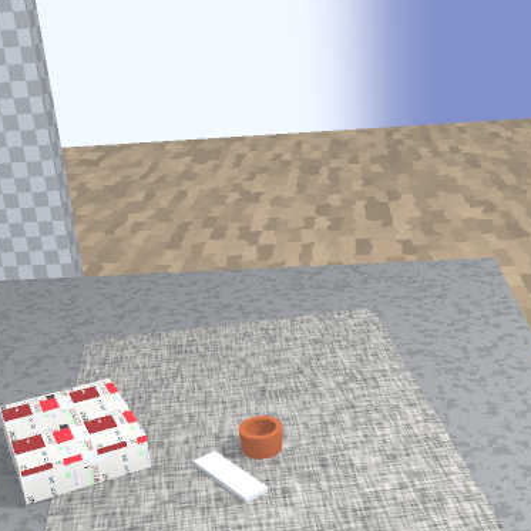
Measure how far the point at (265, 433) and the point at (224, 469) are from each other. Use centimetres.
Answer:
approximately 5.1 centimeters
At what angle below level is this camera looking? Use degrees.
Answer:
approximately 20 deg
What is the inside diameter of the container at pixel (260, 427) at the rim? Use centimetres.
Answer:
approximately 2.4 centimeters
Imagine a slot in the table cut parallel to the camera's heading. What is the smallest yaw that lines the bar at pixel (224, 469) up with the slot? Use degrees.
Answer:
approximately 37 deg
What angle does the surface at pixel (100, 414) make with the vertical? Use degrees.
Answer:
approximately 90 deg
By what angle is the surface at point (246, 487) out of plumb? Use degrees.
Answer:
approximately 89 deg
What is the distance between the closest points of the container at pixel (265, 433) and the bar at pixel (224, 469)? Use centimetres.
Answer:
approximately 1.5 centimeters
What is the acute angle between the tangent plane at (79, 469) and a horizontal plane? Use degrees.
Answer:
approximately 90 deg
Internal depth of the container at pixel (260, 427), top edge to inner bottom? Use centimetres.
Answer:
approximately 1.7 centimeters
